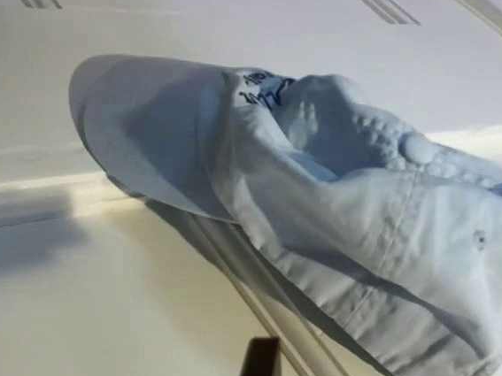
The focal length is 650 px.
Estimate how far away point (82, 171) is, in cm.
33.6
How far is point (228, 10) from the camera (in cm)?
54.2
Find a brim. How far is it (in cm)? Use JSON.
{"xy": [149, 101], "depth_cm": 34.6}
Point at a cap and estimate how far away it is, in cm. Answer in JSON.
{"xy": [385, 218], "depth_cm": 26.3}
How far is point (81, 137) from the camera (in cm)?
35.3
